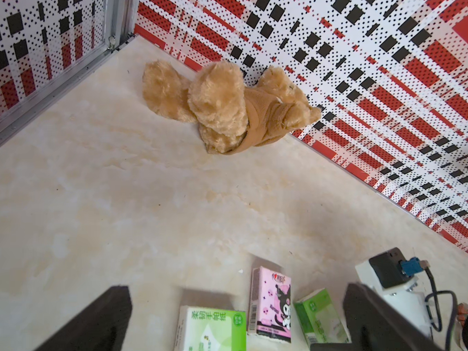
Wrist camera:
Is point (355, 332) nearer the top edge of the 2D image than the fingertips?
no
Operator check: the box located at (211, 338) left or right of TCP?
left
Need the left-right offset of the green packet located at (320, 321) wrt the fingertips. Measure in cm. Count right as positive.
+12
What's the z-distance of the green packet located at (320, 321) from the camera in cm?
32
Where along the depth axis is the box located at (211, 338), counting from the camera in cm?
25
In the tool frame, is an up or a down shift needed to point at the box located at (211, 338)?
down
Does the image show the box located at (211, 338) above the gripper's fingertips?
no
